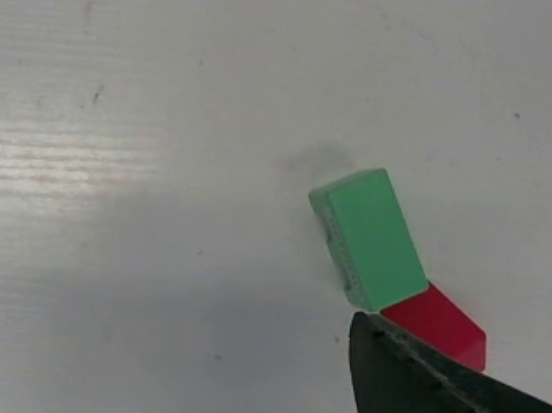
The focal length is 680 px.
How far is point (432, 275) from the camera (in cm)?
33.2
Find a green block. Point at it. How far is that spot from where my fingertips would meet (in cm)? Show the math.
Where the fingertips would meet: at (162, 323), depth: about 14.9 cm
Green block: at (371, 245), depth: about 29.7 cm
Forward = object depth - fingertip depth = 29.7 - 14.9 = 14.8 cm
Right of the fingertips: about 8.6 cm
Down from the fingertips: about -1.8 cm
Total distance = sqrt(forward^2 + right^2 + down^2) = sqrt(14.8^2 + 8.6^2 + (-1.8)^2) = 17.2 cm
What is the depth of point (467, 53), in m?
0.326
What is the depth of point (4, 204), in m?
0.307
